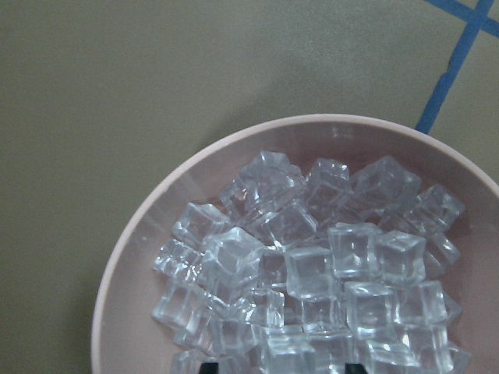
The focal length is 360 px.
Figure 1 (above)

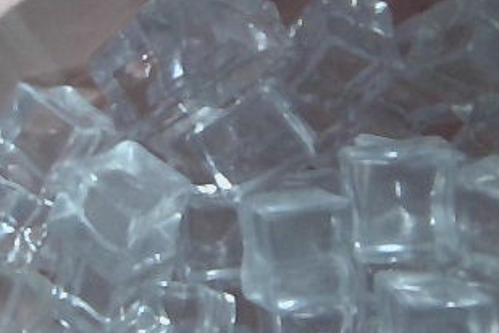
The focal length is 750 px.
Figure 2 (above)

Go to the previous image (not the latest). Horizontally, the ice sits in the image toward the right.
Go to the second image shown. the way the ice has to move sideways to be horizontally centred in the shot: left.
